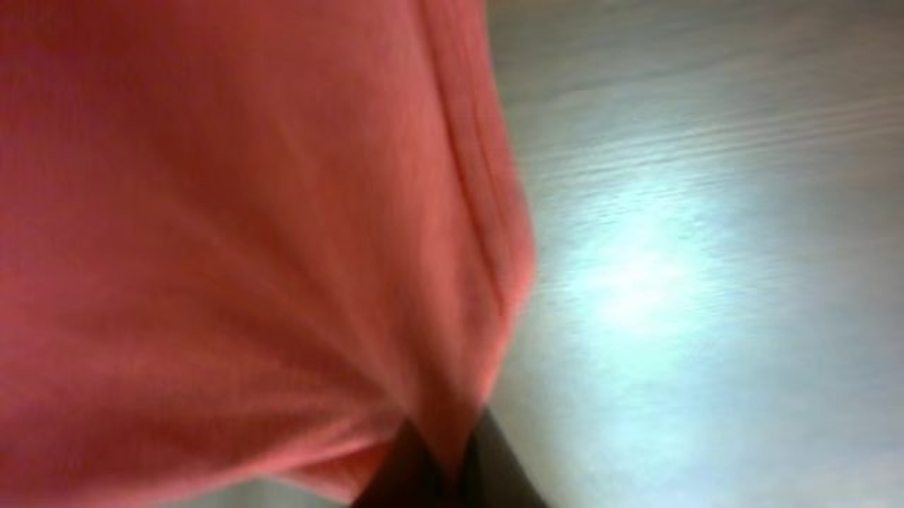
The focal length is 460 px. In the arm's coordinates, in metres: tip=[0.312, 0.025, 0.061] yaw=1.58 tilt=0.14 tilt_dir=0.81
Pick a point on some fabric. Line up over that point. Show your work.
Fabric: pixel (269, 254)
Where the gripper would land: (429, 264)
Error right in the picture ≈ -0.051 m
Error up in the picture ≈ 0.003 m
Picture right, in the arm's axes = (cos(yaw), sin(yaw)) = (cos(1.58), sin(1.58)) = (-0.009, 1.000)
Picture up, in the arm's axes = (-sin(yaw), cos(yaw)) = (-1.000, -0.009)
Move = error right × picture right + error up × picture up = -0.051 × (-0.009, 1.000) + 0.003 × (-1.000, -0.009) = (-0.003, -0.051) m
Target = tip + move = (0.312, 0.025) + (-0.003, -0.051) = (0.309, -0.026) m
Length of the move = √((-0.003)² + (-0.051)²) = 0.051 m
Lined up already (within 0.02 m)? 0.051 ≥ 0.02, so no
